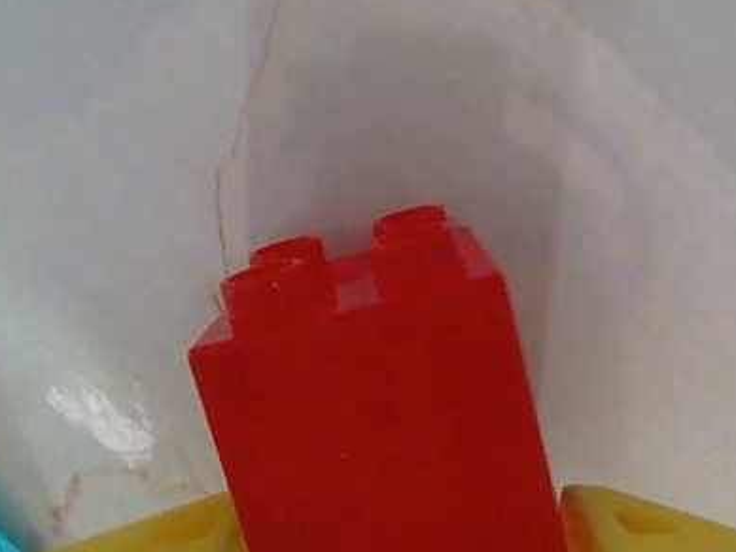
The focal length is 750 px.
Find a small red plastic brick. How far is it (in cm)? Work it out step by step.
Location: (366, 390)
Endpoints: (228, 480), (533, 404)
Size in pixels = sqrt((533 - 228)^2 + (480 - 404)^2) = 314 px
Actual size ≈ 3.1 cm
Depth = focal length * actual size / size in pixels = 750 * 3.1 / 314 = 7.4 cm
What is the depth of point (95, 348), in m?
0.103
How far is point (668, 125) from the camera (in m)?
0.100
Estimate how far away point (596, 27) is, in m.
0.097
